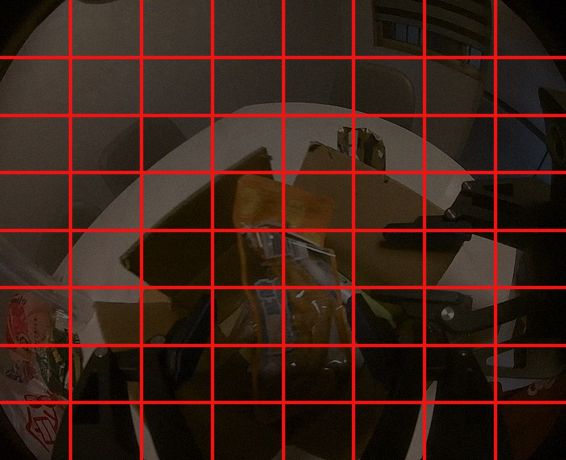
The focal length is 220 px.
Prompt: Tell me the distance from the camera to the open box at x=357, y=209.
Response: 6.2 inches

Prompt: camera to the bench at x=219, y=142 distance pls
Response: 20.2 inches

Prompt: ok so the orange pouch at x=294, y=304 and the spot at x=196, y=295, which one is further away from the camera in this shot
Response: the spot at x=196, y=295

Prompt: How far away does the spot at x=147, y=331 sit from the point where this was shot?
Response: 4.9 inches

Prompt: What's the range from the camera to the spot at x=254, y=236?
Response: 5.7 inches

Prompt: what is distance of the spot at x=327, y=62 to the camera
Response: 47.7 inches

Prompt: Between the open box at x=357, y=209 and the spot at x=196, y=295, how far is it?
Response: 6.3 inches

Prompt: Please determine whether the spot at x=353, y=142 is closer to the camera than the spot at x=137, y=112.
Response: yes

